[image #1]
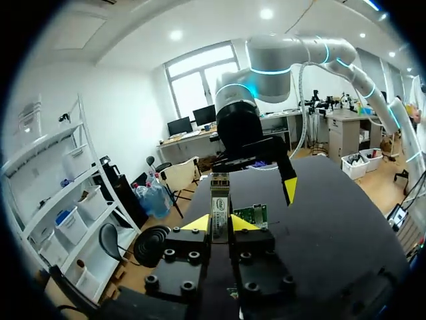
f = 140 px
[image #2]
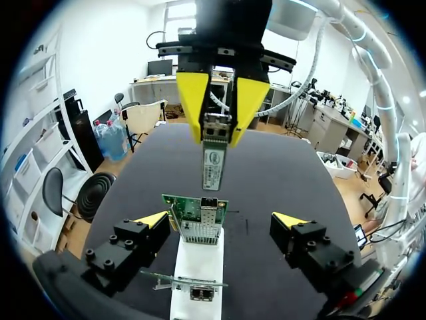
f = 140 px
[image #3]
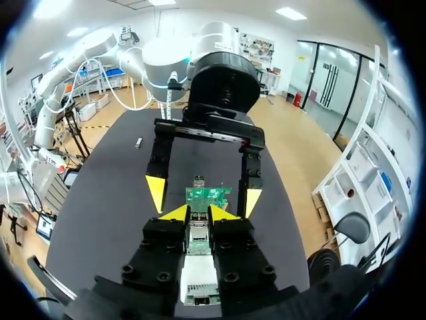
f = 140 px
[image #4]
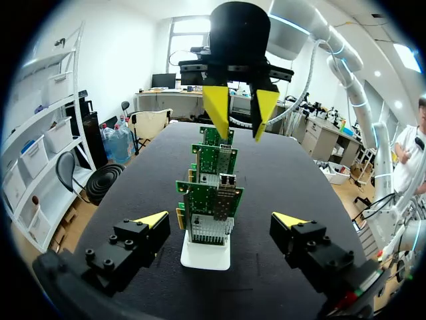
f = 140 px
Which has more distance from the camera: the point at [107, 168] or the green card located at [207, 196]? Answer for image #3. point at [107, 168]
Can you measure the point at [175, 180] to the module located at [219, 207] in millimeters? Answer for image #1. 1432
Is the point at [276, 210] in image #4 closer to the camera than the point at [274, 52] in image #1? no
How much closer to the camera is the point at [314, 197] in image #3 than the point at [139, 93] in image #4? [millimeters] 996
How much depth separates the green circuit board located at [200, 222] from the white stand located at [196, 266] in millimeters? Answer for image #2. 32
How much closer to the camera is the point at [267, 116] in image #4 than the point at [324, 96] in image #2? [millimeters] 1257
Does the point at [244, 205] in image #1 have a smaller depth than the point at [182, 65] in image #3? no
